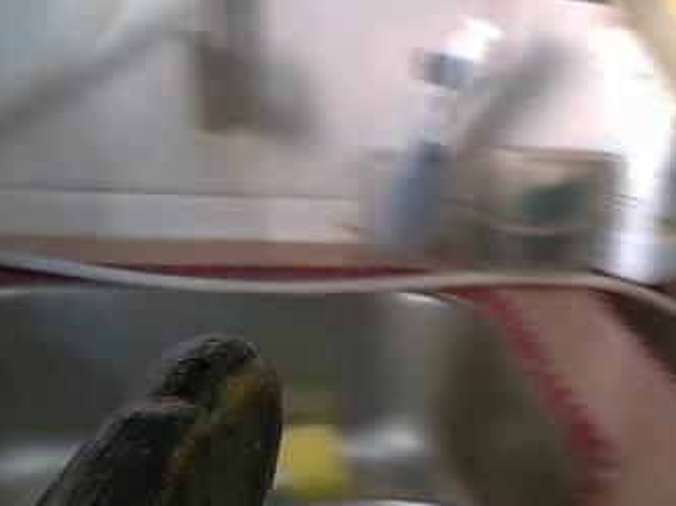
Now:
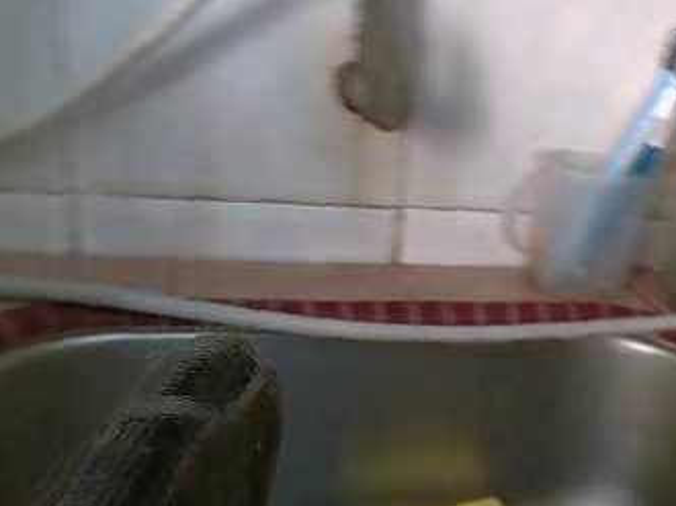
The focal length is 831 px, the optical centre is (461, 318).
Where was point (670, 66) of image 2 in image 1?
[434, 80]
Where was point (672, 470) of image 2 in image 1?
[459, 397]
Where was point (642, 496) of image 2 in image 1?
[436, 420]
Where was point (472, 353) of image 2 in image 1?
[297, 304]
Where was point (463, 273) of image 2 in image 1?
[311, 247]
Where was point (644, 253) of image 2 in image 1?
[441, 225]
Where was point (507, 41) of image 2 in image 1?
[332, 64]
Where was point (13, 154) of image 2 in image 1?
out of view
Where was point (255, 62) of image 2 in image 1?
[133, 85]
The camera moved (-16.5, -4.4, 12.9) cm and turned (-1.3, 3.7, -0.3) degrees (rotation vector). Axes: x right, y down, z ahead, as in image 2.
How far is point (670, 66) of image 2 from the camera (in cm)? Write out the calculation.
Same point in image 1: (434, 80)
Lens distortion: small
With the camera's turn undone = (434, 80) rotated by (1.3, -3.7, 0.3) degrees = (381, 58)
Parallax in x = 381 - 670 = -289 px
Pixels from centre = 381 - 461 = -80 px
Depth = (focal length · move right - pixels from centre · move ahead) / parallax = (831 · (-16.5) - (-80) · 12.9) / (-289) = (-13711.5 - (-1032)) / (-289) = -12679.5 / (-289) = 43.9 cm
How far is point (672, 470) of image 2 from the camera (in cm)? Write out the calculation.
Same point in image 1: (459, 397)
Lens distortion: small
With the camera's turn undone = (459, 397) rotated by (1.3, -3.7, 0.3) degrees = (405, 378)
Parallax in x = 405 - 672 = -267 px
Pixels from centre = 405 - 461 = -56 px
Depth = (focal length · move right - pixels from centre · move ahead) / parallax = (831 · (-16.5) - (-56) · 12.9) / (-267) = (-13711.5 - (-722.4)) / (-267) = -12989.1 / (-267) = 48.6 cm
